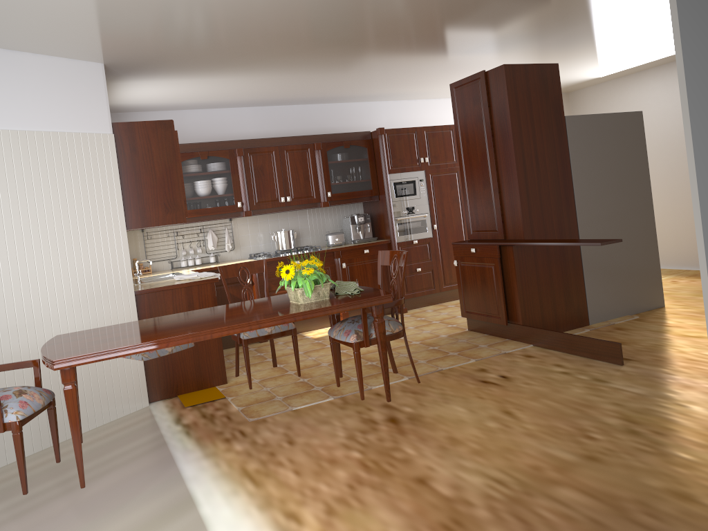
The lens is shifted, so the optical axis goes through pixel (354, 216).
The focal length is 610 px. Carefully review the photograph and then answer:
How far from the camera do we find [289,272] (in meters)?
3.14

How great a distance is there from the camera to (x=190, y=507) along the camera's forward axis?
270 cm

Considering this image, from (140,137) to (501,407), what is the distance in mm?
3090

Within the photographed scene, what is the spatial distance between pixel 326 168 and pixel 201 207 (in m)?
1.39

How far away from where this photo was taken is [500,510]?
2.35 m

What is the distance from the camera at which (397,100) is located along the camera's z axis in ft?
24.5

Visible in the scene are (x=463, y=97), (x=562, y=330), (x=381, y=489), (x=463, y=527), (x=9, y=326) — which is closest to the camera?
(x=463, y=527)

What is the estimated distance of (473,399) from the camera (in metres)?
3.64

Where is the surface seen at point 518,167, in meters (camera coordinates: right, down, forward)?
(1.30, -0.39, 4.83)

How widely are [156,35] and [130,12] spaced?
464mm

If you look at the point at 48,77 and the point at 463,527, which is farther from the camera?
the point at 48,77

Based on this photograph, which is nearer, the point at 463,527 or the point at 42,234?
the point at 463,527

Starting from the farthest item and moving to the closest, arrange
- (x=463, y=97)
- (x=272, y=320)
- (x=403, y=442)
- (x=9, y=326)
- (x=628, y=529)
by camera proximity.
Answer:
(x=463, y=97)
(x=9, y=326)
(x=403, y=442)
(x=272, y=320)
(x=628, y=529)

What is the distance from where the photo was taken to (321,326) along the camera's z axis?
250 inches

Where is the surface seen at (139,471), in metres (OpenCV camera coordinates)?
(-1.12, 1.33, 3.18)

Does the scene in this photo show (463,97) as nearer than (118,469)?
No

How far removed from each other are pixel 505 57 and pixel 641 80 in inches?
109

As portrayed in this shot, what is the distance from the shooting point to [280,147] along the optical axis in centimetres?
634

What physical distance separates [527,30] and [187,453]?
391 cm

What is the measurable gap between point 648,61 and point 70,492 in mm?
6921

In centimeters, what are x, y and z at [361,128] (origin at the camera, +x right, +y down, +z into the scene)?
(9, -104, 726)

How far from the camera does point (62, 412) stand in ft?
12.5

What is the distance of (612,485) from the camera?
95.9 inches
